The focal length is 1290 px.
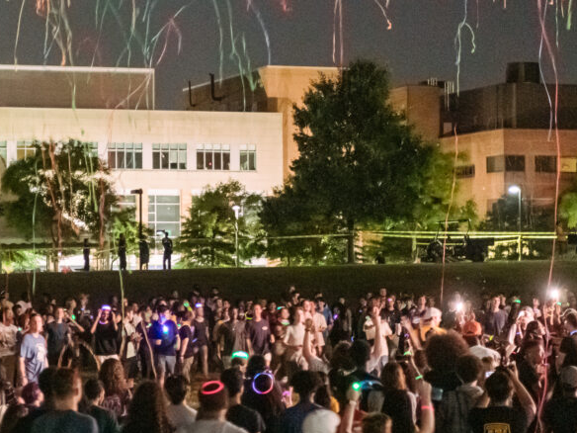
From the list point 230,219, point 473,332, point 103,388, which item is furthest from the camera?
point 230,219

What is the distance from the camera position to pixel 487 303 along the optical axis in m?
23.8

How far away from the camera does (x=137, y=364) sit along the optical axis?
18.5 meters

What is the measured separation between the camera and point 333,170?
184 feet

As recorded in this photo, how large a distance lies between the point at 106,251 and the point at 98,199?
14458 millimetres

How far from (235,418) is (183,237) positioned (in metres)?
57.6

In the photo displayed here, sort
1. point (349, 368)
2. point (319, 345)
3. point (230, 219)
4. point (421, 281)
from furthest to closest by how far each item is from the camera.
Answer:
point (230, 219), point (421, 281), point (319, 345), point (349, 368)

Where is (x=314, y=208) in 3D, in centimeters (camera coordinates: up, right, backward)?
(37, 115, -5675)

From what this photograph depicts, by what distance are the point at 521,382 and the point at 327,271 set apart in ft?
85.0

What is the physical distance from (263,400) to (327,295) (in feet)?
86.9

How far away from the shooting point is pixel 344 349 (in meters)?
11.2

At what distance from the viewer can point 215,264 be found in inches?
2108

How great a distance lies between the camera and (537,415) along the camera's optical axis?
37.6 feet

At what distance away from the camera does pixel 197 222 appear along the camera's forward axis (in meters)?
70.7

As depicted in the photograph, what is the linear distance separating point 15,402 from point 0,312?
8808 millimetres

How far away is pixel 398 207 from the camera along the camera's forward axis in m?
56.6

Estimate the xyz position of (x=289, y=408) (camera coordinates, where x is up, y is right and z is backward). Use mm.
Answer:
(-1216, 8, -8185)

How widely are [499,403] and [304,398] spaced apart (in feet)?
4.23

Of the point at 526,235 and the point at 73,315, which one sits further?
the point at 526,235

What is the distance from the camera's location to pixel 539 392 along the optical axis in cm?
1184

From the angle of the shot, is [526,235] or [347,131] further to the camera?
[347,131]

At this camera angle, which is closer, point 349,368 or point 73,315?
point 349,368

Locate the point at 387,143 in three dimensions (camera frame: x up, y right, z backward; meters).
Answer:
(3.18, 4.34, -56.44)
